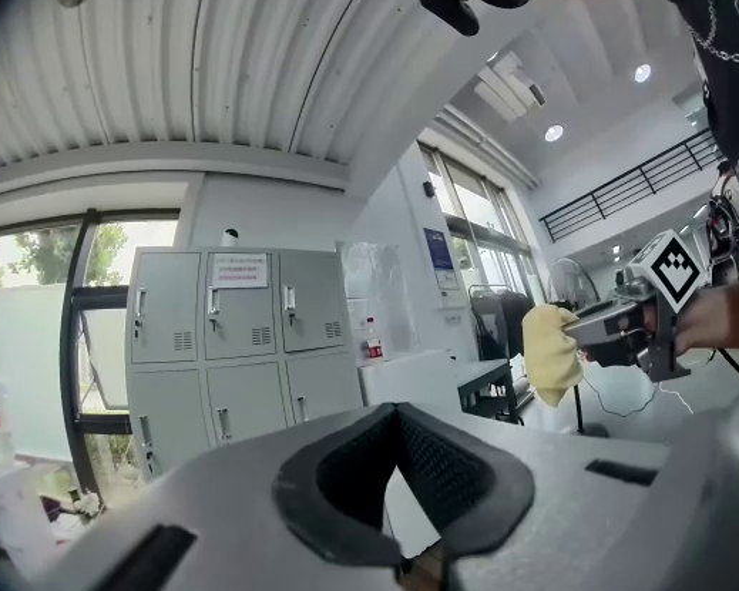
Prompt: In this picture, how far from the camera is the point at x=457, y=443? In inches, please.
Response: 2.5 in.

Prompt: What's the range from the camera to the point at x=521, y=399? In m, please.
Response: 2.160 m.

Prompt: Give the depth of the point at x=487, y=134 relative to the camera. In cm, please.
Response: 351.6 cm.

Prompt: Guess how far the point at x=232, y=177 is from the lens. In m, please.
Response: 1.383 m.

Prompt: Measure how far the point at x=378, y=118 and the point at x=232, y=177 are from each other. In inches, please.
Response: 45.2 in.

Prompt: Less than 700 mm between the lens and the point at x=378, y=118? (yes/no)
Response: No.

